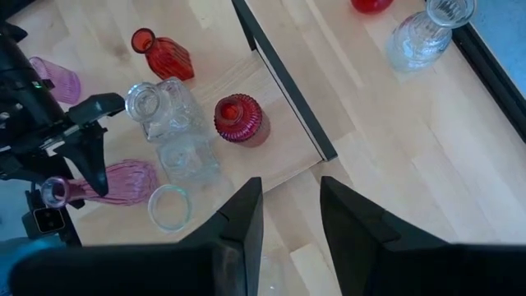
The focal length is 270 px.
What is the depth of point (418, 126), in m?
0.410
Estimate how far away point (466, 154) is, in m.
0.396
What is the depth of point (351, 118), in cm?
42.7
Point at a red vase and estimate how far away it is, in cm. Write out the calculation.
Pixel: (167, 54)
Opposite edges: (139, 29), (187, 78)
Span in pixels = √((187 − 139)² + (78 − 29)²) = 69 px
Actual span ≈ 11.1 cm
Distance = focal length × actual span ÷ span in pixels = 270 × 11.1 ÷ 69 = 43.4 cm
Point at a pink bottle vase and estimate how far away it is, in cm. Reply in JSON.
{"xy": [62, 76], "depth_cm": 47.6}
